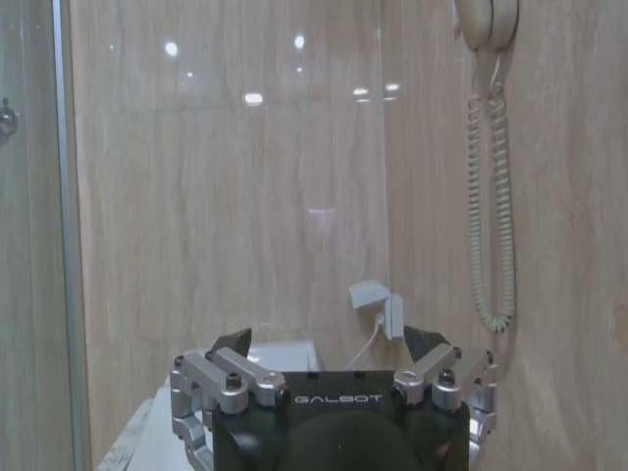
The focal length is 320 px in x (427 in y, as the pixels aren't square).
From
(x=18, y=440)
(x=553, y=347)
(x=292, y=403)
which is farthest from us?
(x=18, y=440)

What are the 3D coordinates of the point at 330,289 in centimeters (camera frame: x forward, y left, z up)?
(105.8, -4.2, -12.2)

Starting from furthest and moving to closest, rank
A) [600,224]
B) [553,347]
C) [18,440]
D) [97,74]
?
1. [97,74]
2. [18,440]
3. [553,347]
4. [600,224]

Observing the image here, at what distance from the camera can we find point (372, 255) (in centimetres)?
105.9

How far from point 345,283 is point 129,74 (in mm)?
900

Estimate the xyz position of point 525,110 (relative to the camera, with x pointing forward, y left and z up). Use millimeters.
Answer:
(391, -259, 122)

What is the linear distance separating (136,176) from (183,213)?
0.606ft

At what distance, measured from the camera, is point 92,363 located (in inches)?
40.89

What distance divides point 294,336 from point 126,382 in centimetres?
57.1

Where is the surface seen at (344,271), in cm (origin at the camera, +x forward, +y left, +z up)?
(105.8, -9.2, -7.6)

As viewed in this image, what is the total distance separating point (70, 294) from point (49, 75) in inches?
20.66

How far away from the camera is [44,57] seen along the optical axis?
99.0 centimetres

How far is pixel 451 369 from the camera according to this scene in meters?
0.15

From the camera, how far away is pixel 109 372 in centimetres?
103.9

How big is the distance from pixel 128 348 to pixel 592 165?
1.20m

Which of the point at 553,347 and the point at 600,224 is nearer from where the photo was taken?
the point at 600,224

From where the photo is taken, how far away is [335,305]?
1.06 metres

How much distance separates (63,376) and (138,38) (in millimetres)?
864

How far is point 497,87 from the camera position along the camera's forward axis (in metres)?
0.43

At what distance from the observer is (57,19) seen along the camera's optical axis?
3.246 ft

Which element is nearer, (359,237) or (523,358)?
(523,358)

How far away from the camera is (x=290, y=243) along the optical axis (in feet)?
3.46

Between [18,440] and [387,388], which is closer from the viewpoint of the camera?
[387,388]
